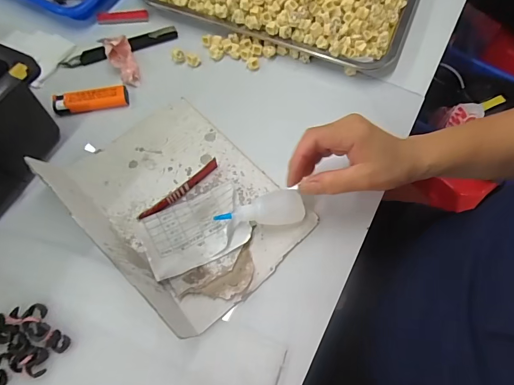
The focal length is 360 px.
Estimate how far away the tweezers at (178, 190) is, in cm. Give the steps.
Edge pixels: (139, 220), (217, 161)
True span across the line of sight ~ 10.3 cm
Span in pixels = sqrt((217 - 139)**2 + (220 - 161)**2) = 98 px
Depth = focal length * true span / span in pixels = 360 * 10.3 / 98 = 37.8 cm
